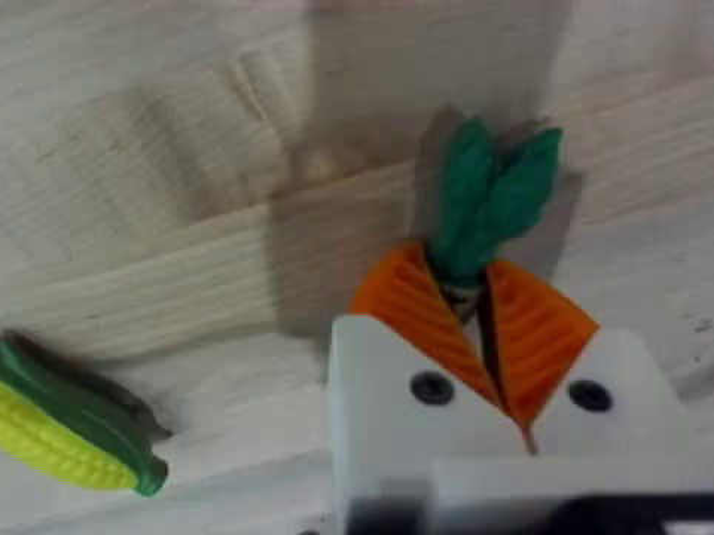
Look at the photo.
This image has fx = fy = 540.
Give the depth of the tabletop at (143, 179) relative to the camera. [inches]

7 inches

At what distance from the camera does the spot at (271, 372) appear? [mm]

221 millimetres

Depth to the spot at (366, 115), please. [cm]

18 centimetres

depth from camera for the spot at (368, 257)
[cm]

20 centimetres

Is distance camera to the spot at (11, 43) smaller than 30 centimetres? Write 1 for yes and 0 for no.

1

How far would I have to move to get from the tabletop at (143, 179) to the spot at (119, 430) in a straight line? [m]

0.10 metres

